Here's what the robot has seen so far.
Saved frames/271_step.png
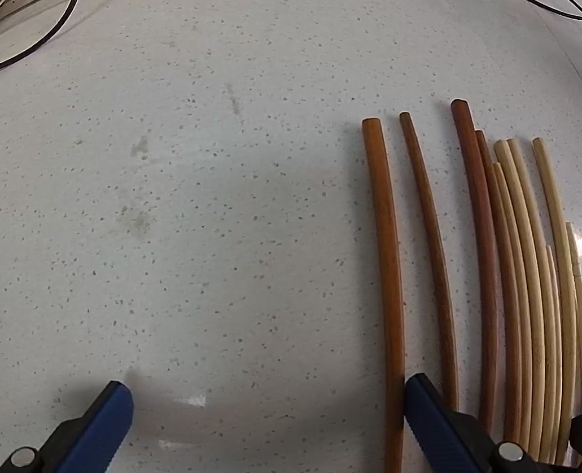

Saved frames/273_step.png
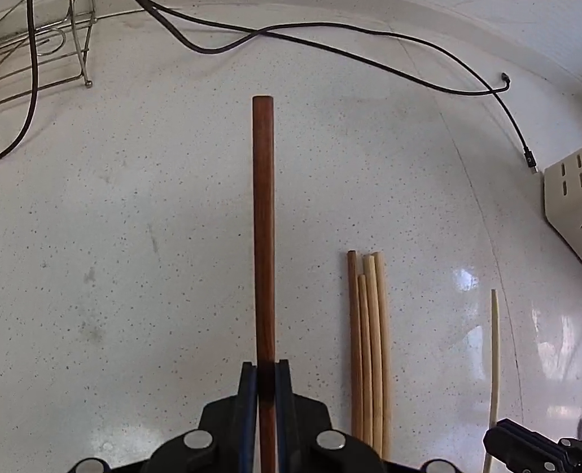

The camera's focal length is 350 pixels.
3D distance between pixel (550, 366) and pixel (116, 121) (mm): 421
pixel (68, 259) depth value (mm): 174
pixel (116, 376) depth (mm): 160
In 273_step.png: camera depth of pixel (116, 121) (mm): 210
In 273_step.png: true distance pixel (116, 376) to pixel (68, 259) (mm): 74
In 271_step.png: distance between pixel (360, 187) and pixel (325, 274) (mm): 37
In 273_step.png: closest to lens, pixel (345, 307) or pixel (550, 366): pixel (345, 307)
